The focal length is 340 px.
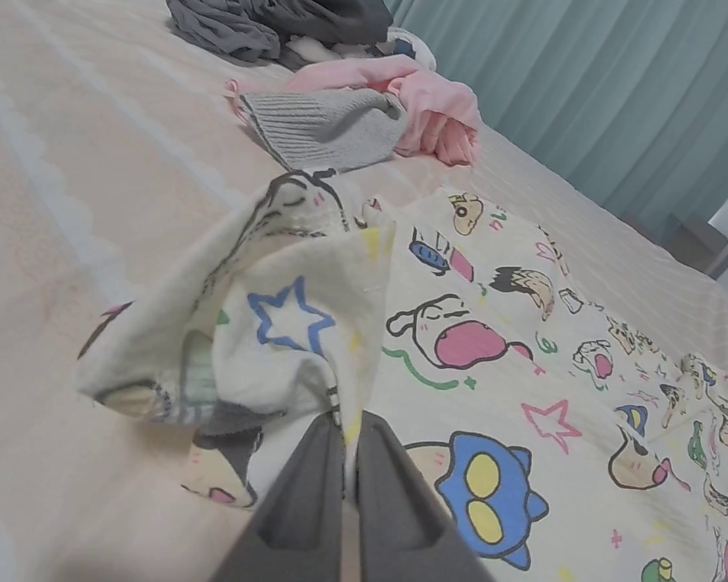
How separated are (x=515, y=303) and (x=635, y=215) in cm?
173.2

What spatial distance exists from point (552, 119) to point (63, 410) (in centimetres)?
164.0

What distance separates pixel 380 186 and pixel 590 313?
8.12 inches

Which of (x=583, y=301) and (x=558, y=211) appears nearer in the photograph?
(x=583, y=301)

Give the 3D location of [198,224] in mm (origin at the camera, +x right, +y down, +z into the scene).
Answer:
(-75, -28, 142)

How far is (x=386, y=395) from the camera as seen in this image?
0.358ft

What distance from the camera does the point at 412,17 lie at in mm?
1181

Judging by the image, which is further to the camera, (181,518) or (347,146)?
(347,146)

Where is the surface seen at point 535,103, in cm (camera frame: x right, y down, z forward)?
(73.9, -77.0, 121.7)

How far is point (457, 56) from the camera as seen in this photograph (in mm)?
1218

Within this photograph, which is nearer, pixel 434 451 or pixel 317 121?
pixel 434 451

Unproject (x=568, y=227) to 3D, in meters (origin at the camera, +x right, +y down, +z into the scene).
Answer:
(0.339, -0.096, 0.509)

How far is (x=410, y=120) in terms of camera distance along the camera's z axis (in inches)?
12.37

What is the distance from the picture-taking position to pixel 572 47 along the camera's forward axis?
3.403ft

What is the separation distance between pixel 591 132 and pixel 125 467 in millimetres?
1681

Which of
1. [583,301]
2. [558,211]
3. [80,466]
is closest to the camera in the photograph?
[80,466]

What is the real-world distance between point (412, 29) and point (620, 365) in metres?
1.553

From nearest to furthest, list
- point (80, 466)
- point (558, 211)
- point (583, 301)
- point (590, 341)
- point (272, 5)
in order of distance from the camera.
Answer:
point (80, 466) < point (590, 341) < point (583, 301) < point (272, 5) < point (558, 211)

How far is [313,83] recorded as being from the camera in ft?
0.871

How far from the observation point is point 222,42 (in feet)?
1.016

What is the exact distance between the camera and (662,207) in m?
1.290

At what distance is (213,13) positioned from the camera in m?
0.307

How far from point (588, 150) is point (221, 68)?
1.517m
